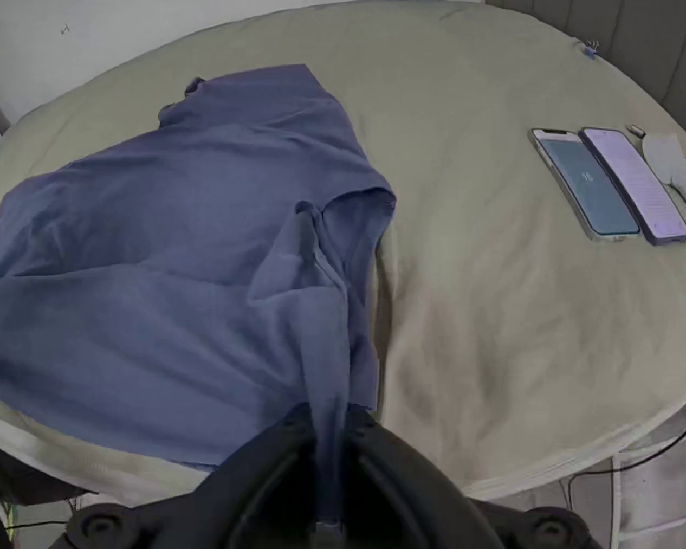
sensor-to-surface at (532, 165) distance (cm) = 24.0
real distance the surface at (557, 365) to the surface at (532, 165) (cm) = 18.3
viewer distance to the surface at (557, 365) (cm) = 15.4
proximity winner the surface at (471, 316) vs the surface at (346, 20) = surface at (471, 316)
the surface at (163, 85) z-depth (cm) = 43.6
far object the surface at (243, 386) vs the surface at (538, 199) = surface at (538, 199)
the surface at (471, 316) → the surface at (163, 85) length (cm) = 61.2
line length the surface at (538, 199) to the surface at (243, 386) (cm) = 25.6
